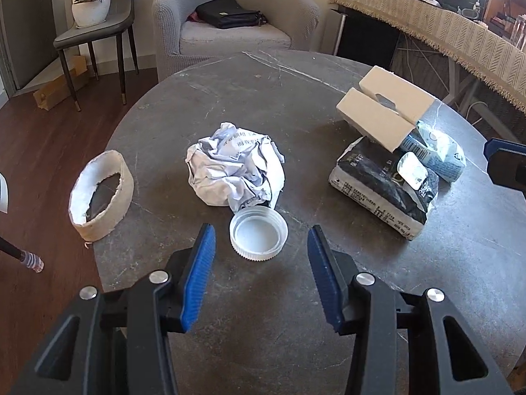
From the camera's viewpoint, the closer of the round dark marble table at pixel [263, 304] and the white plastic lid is the round dark marble table.
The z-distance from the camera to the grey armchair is 919mm.
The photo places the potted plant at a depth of 802mm.
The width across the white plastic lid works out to 32mm.
